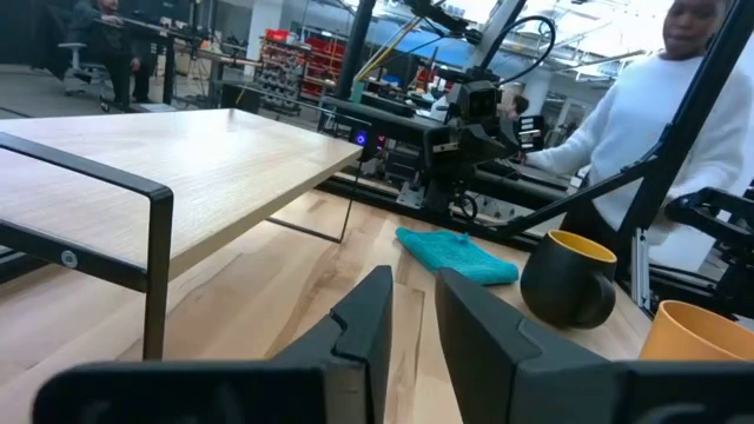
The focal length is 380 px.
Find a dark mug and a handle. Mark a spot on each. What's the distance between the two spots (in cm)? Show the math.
Dark mug: pixel (569, 271), depth ≈ 47.4 cm
Handle: pixel (595, 307), depth ≈ 46.2 cm
Offset in the image plane ≈ 5.1 cm
Depth offset = 47.4 - 46.2 = 1.2 cm
Total distance = √(offset in the image plane² + depth offset²) = √(5.1² + 1.2²) = 5.2 cm
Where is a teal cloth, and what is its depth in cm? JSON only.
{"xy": [443, 249], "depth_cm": 60.6}
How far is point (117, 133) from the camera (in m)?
0.314
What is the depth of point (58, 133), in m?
0.273
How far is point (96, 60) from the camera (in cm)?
354.9
